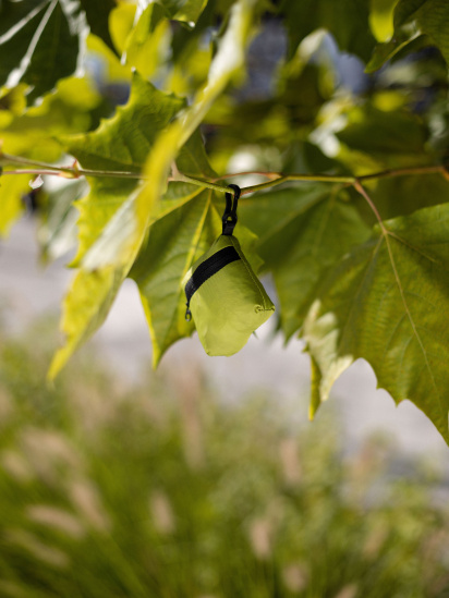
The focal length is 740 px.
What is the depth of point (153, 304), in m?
0.542
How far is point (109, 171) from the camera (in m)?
0.481
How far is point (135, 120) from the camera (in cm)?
49.9
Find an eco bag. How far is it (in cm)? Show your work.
Pixel: (225, 292)
Endpoints: (225, 355), (229, 185)
Size in pixels = sqrt((229 - 225)**2 + (355 - 185)**2) = 170 px
Actual size ~ 10.0 cm
Distance from the camera = focal length * actual size / size in pixels = 740 * 10.0 / 170 = 43.5 cm
